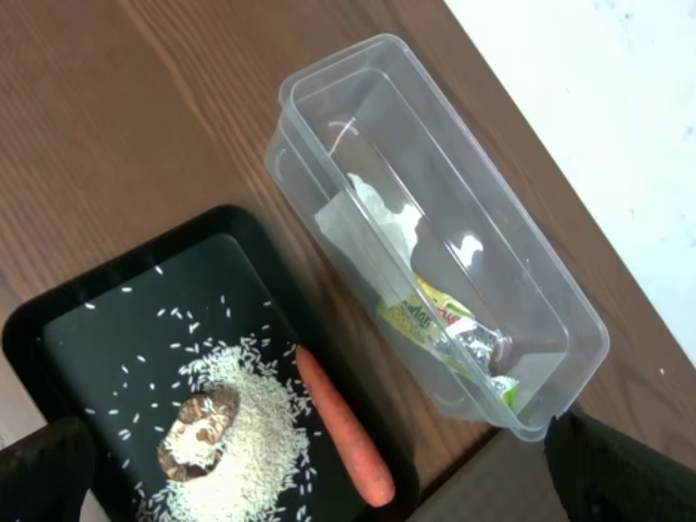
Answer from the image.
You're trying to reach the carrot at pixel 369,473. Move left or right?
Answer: right
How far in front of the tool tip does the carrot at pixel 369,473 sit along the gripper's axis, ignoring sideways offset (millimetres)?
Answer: roughly 190 mm
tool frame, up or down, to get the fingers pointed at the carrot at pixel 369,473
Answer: down
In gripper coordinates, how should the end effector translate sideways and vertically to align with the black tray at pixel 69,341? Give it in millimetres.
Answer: left by 178 mm, down by 123 mm
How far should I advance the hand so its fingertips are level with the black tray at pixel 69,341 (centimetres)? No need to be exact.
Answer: roughly 21 cm
